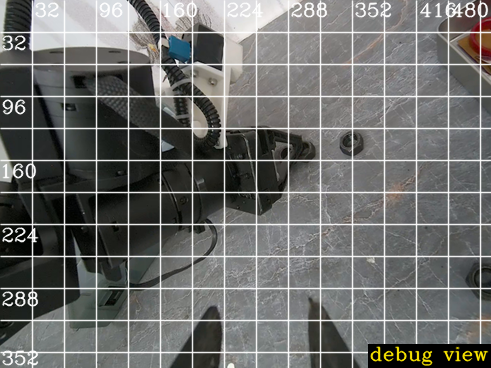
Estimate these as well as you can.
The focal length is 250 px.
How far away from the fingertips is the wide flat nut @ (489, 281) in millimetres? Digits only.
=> 163
